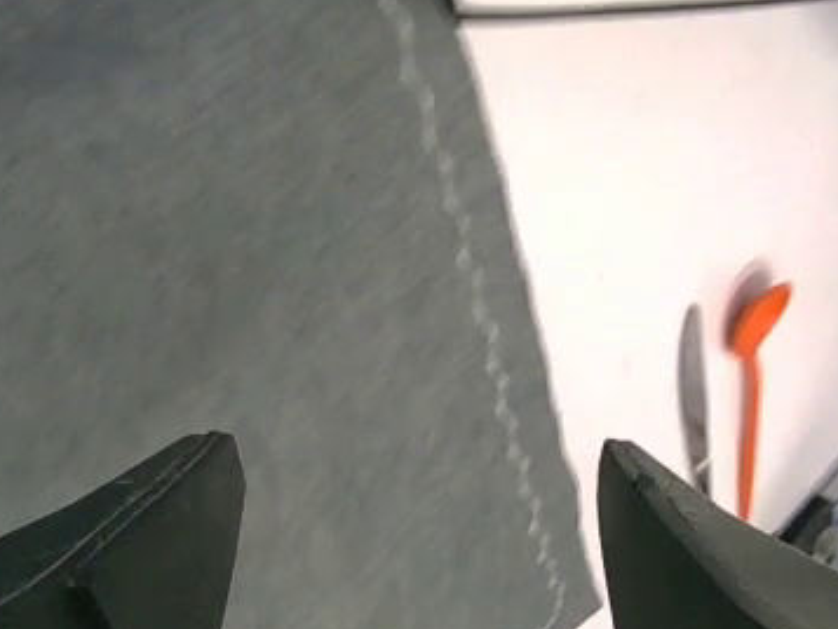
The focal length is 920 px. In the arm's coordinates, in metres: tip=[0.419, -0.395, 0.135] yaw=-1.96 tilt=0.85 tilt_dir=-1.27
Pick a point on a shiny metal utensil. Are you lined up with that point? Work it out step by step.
Shiny metal utensil: at (693, 341)
Spot straight below the gripper: (125, 279)
Offset right in the picture ≈ 0.261 m
Offset up in the picture ≈ -0.085 m
Picture right, in the arm's axes = (cos(yaw), sin(yaw)) = (cos(-1.96), sin(-1.96)) = (-0.379, -0.925)
Picture up, in the arm's axes = (-sin(yaw), cos(yaw)) = (0.925, -0.379)
Move = offset right × picture right + offset up × picture up = 0.261 × (-0.379, -0.925) + (-0.085) × (0.925, -0.379) = (-0.178, -0.209) m
Goal = tip + move = (0.419, -0.395) + (-0.178, -0.209) = (0.241, -0.604) m
Length of the move = √((-0.178)² + (-0.209)²) = 0.275 m
Lined up (within 0.02 m)? 0.275 ≥ 0.02, so no
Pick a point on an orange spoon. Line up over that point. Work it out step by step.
Orange spoon: at (759, 308)
Spot straight below the gripper: (125, 279)
Offset right in the picture ≈ 0.301 m
Offset up in the picture ≈ -0.077 m
Picture right, in the arm's axes = (cos(yaw), sin(yaw)) = (cos(-1.96), sin(-1.96)) = (-0.379, -0.925)
Picture up, in the arm's axes = (-sin(yaw), cos(yaw)) = (0.925, -0.379)
Move = offset right × picture right + offset up × picture up = 0.301 × (-0.379, -0.925) + (-0.077) × (0.925, -0.379) = (-0.185, -0.249) m
Goal = tip + move = (0.419, -0.395) + (-0.185, -0.249) = (0.234, -0.644) m
Length of the move = √((-0.185)² + (-0.249)²) = 0.310 m
Lined up to begin with (within 0.02 m)? 0.310 ≥ 0.02, so no
